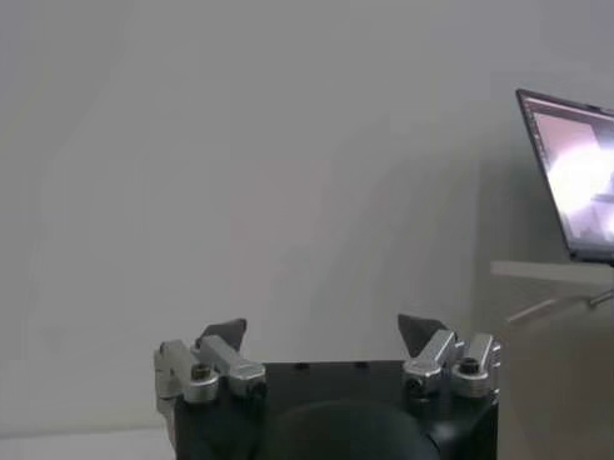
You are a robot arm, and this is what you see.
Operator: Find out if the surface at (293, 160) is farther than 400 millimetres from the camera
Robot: yes
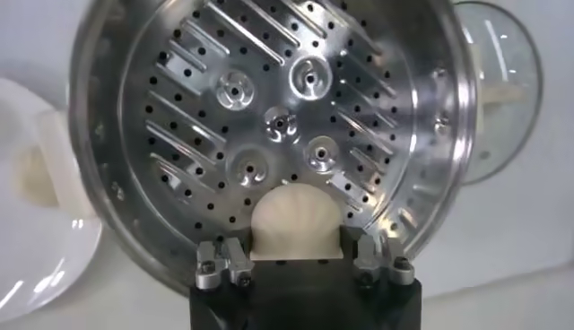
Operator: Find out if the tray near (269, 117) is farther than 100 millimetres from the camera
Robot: yes
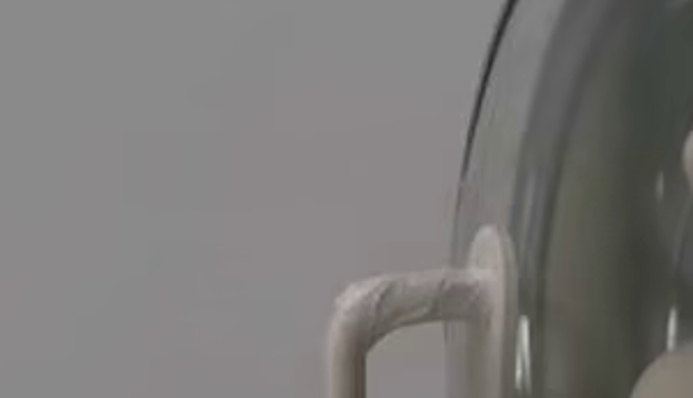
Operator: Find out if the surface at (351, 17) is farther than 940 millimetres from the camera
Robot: no
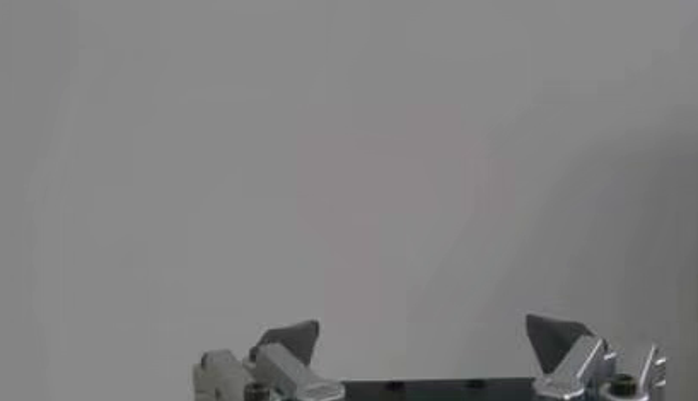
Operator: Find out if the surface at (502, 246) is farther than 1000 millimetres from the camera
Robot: no
